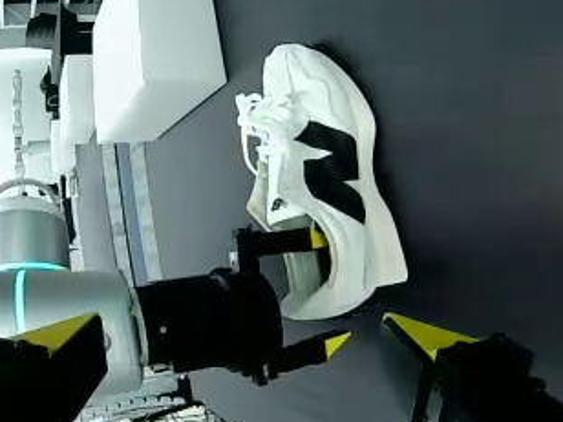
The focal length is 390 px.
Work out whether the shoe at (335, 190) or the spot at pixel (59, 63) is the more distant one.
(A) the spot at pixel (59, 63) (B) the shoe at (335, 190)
(A)
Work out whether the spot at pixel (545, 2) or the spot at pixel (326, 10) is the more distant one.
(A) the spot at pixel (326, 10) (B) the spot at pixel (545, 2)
(A)
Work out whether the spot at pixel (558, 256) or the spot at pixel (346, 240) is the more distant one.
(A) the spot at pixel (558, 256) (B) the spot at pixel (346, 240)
(B)
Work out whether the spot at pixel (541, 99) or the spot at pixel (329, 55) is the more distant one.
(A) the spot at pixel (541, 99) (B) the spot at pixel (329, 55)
(B)
